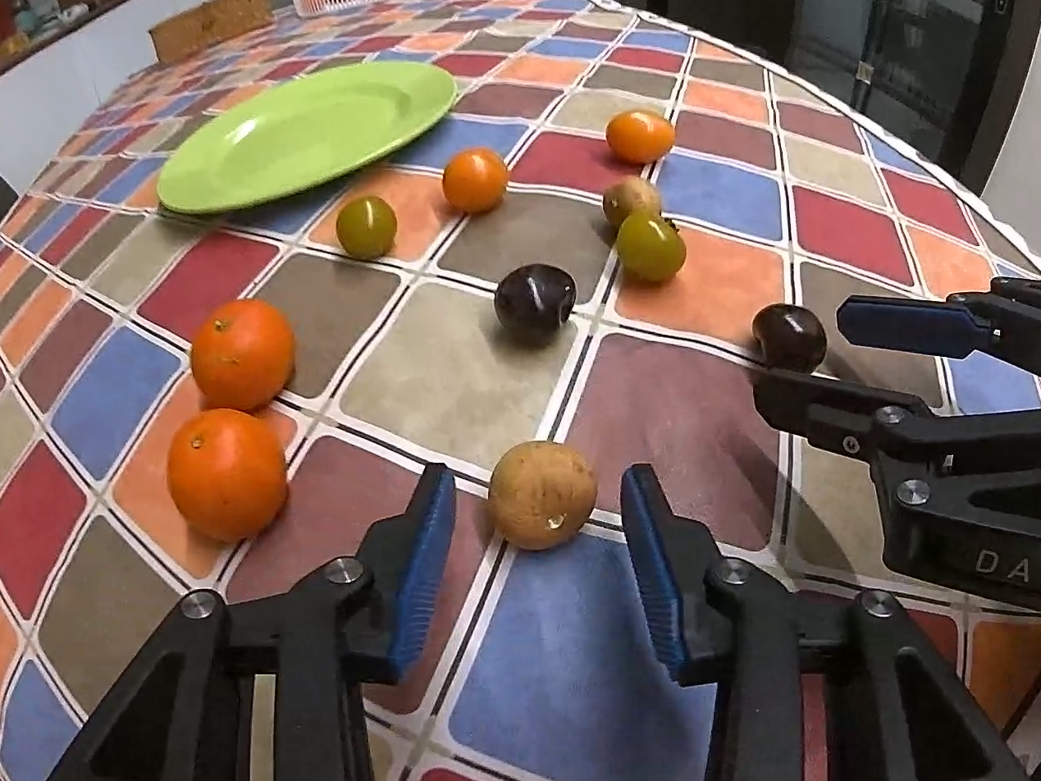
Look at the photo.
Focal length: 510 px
Q1. I'm curious, is the brown fruit located at x=541, y=488 narrower than 6 cm?
A1. yes

Q2. Compared to the green plate located at x=312, y=130, is the brown fruit located at x=541, y=488 more to the left or to the right in this photo?
A2. right

Q3. Going by the photo, to move the dark fruit located at x=791, y=336 to where the wicker box located at x=180, y=37 is, would you go right or left?
A3. left

Q4. Is the dark fruit located at x=791, y=336 closer to the camera than the green plate located at x=312, y=130? Answer closer if so, farther if not.
A4. closer

Q5. Toward the green plate located at x=312, y=130 in the image: is the brown fruit located at x=541, y=488 moved up or down?
A5. up

